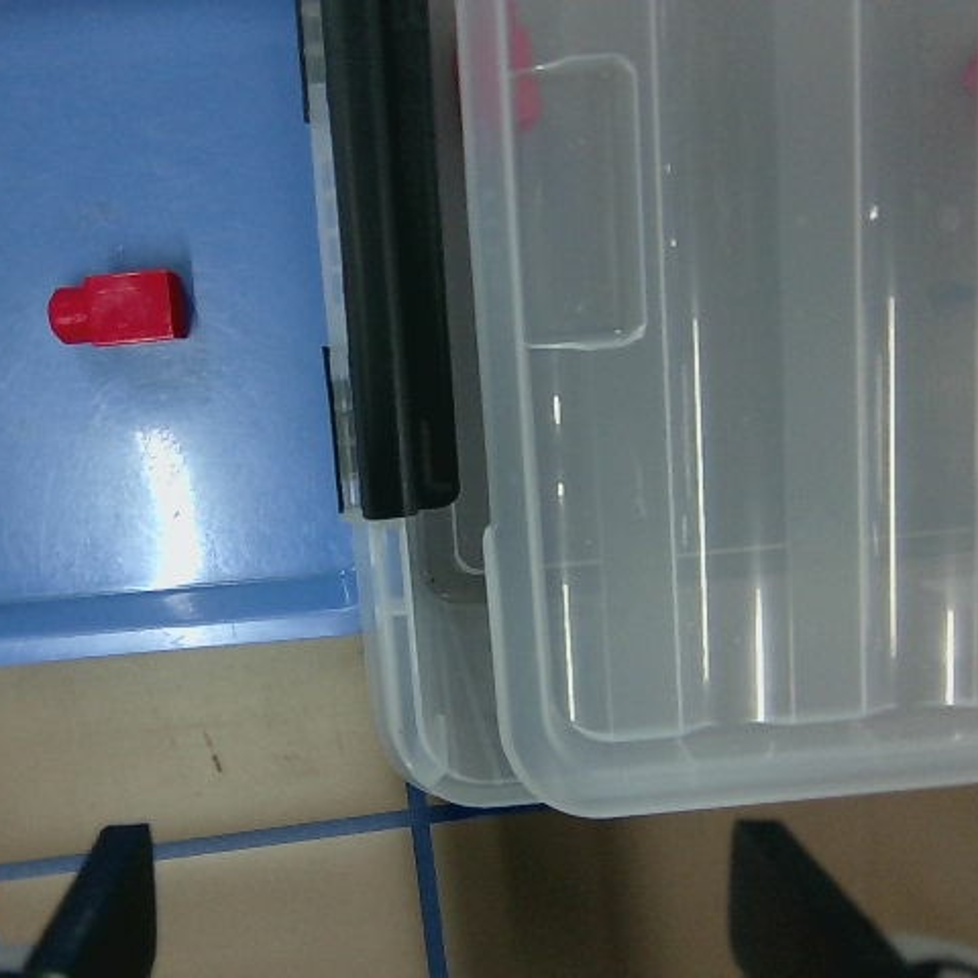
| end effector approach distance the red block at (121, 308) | 28.1cm |
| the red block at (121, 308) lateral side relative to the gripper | left |
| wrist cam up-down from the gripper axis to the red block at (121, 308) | 11.2cm up |
